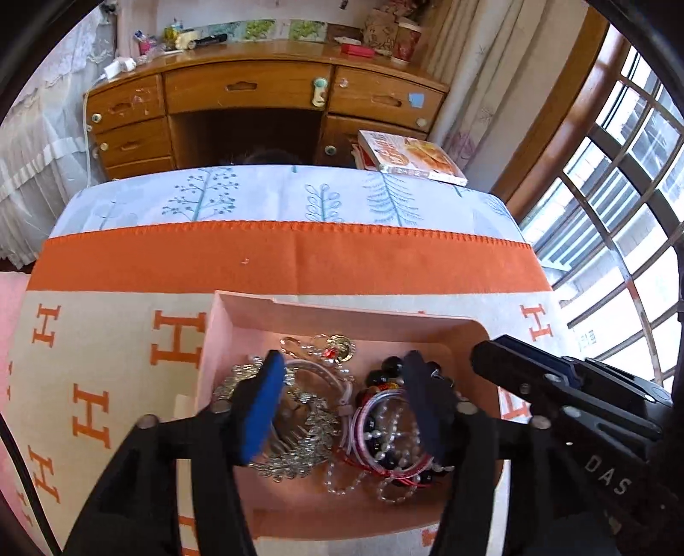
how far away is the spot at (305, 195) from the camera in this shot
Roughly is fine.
Roughly 26 cm
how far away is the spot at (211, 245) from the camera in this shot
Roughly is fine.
Roughly 21 cm
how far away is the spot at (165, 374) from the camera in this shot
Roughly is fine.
Roughly 15 cm
